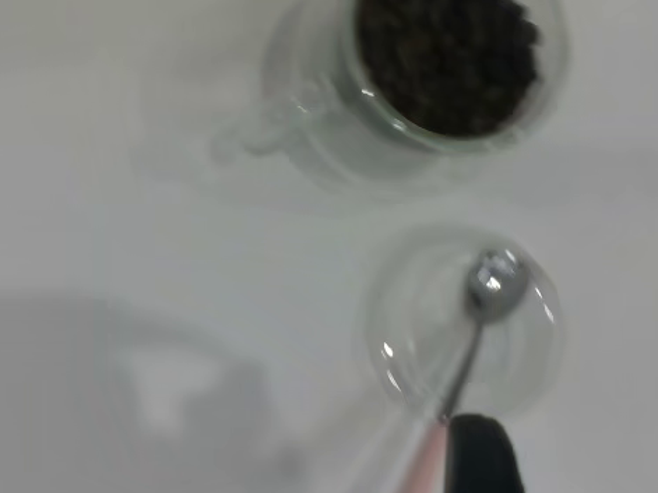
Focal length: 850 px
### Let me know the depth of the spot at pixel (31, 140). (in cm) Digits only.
34.0

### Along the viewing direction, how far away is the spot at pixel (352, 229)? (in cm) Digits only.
37.4

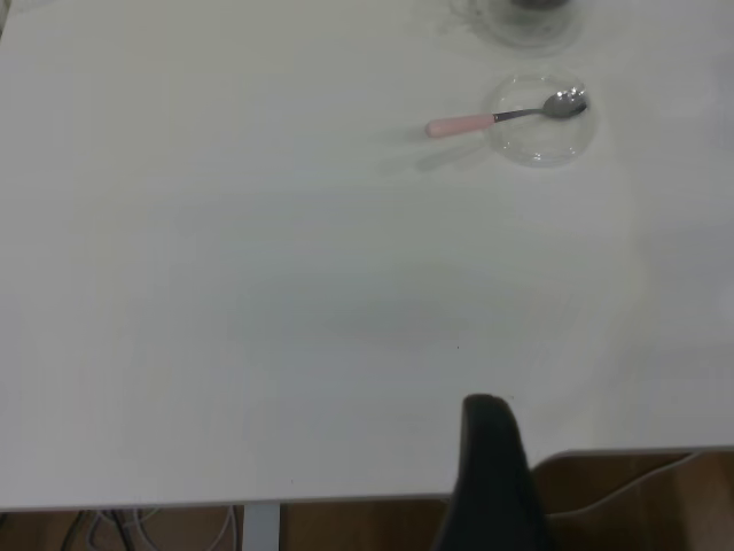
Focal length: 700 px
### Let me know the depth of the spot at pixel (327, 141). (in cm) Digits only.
56.5

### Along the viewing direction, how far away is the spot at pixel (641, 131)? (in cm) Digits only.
56.1

